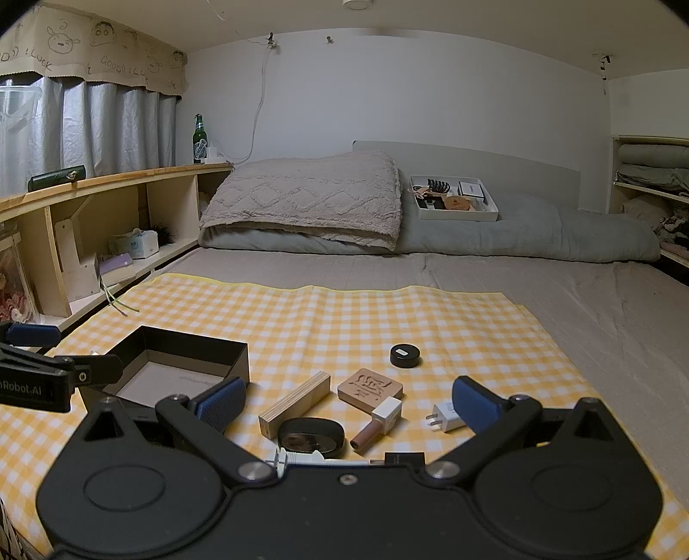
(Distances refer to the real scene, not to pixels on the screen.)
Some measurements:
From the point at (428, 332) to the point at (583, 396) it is 0.32 meters.
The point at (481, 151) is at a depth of 1.26 meters.
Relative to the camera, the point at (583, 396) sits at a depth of 0.40 meters.
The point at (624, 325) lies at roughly 0.60 meters from the camera.
